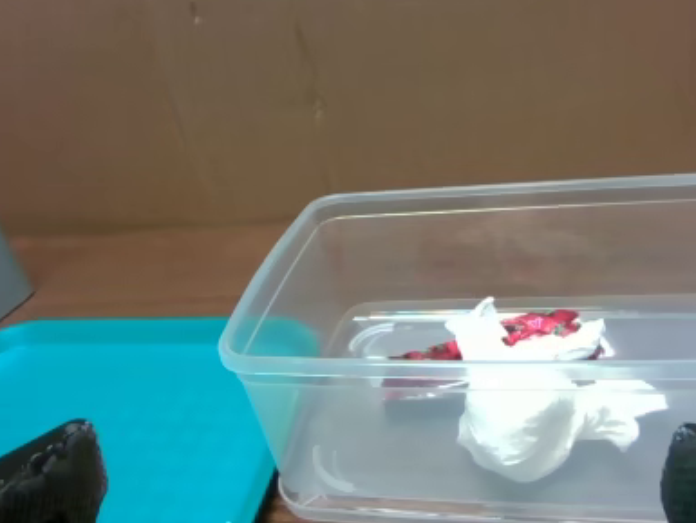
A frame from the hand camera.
| the white tissue seen at x=532, y=413 offset left or right of the fingertips (cm) | right by 7 |
| fingers to the white tissue seen at x=532, y=413 forward along the tool axis (cm) | 15 |
